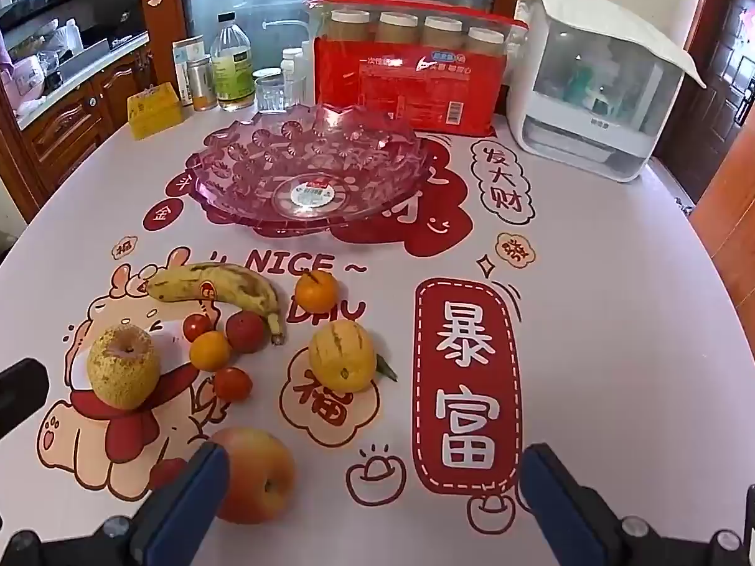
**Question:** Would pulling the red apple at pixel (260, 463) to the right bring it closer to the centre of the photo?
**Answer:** Yes.

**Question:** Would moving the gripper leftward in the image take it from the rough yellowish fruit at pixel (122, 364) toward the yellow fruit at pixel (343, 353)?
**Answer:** No.

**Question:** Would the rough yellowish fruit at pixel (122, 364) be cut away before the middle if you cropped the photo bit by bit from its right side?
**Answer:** No.

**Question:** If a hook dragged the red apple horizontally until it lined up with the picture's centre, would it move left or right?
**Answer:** Right.

